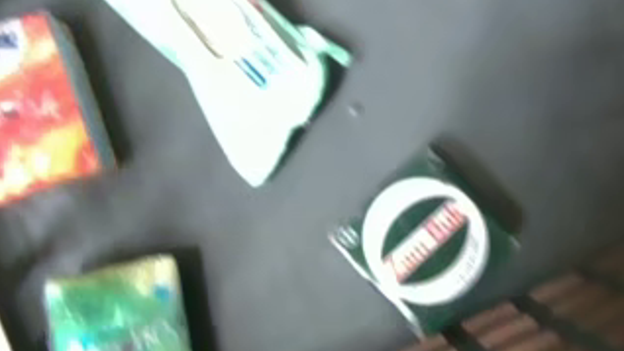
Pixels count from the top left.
Prompt: the depth at the spot at pixel column 415, row 263?
Response: The depth is 28.4 centimeters.

Prompt: If I'm looking through this camera, how far away is the spot at pixel column 18, row 181?
Response: Roughly 28.2 centimeters.

Prompt: Tell me the distance from the viewpoint to the spot at pixel column 297, row 140.
Response: Estimated at 31.4 centimeters.

Prompt: For the log: distance between the spot at pixel column 297, row 140 and the spot at pixel column 415, row 263?
Response: They're about 8.3 centimeters apart.

